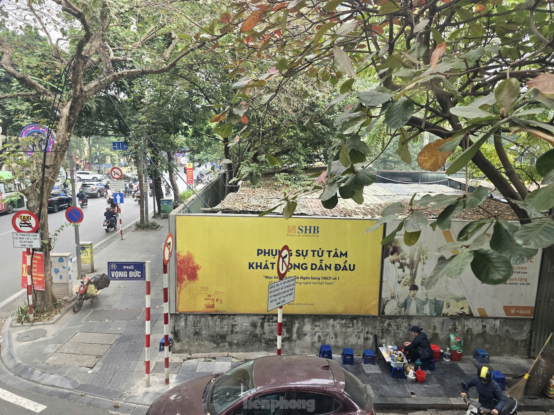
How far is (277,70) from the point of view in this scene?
3768mm

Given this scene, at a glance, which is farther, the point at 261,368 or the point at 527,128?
the point at 261,368

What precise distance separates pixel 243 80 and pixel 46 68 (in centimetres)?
1594

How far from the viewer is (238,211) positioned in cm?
740

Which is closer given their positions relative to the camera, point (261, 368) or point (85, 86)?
point (261, 368)

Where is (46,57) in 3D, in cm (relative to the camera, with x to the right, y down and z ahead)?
(-971, -634, 1530)

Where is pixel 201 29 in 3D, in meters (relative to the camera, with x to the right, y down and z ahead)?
(-0.88, -2.07, 4.23)

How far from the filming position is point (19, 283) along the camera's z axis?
10562 mm

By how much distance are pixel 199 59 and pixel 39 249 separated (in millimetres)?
7776

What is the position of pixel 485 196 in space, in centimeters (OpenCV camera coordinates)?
(135, -7, 236)

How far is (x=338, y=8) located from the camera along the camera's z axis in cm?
795

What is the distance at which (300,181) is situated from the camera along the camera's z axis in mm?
9984

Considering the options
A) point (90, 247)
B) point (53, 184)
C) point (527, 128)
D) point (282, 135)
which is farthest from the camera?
point (90, 247)

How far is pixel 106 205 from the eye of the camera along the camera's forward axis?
27.1 m

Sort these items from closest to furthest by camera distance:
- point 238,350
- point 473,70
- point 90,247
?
point 473,70 < point 238,350 < point 90,247

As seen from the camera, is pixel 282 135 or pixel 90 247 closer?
pixel 282 135

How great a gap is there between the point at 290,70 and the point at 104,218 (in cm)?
2001

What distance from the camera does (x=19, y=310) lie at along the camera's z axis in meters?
8.17

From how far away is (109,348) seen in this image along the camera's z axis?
7.09 meters

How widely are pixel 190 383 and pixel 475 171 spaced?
836cm

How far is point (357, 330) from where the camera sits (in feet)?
22.9

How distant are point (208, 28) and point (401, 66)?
2.23m

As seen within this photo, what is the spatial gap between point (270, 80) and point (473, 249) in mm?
7358
